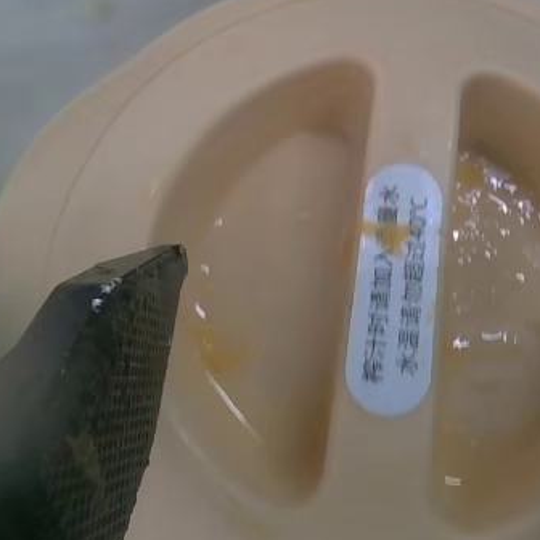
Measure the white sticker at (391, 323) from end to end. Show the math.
Real span ~ 3.8 cm
Edge pixels: (386, 415), (402, 164)
Span in the image = sqrt((402 - 386)**2 + (415 - 164)**2) = 252 px
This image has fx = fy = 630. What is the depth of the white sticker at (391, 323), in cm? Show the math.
Depth = focal length * real span / span in the image = 630 * 3.8 / 252 = 9.5 cm
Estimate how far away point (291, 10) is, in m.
0.116
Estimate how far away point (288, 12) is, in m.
0.116
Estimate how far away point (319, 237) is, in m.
0.108
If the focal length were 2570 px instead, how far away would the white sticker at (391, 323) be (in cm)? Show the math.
Depth = focal length * real span / span in the image = 2570 * 3.8 / 252 = 38.8 cm
